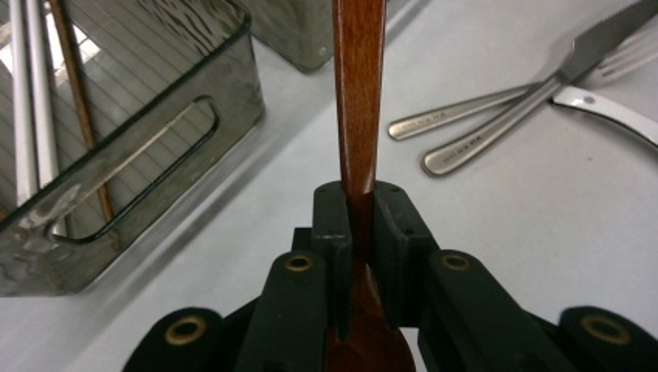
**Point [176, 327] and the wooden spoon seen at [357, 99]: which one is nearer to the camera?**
Going with point [176, 327].

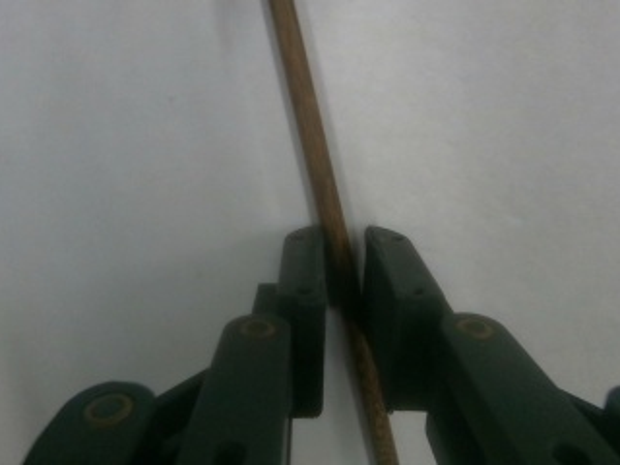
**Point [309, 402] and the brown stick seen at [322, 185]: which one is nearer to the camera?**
Going with point [309, 402].

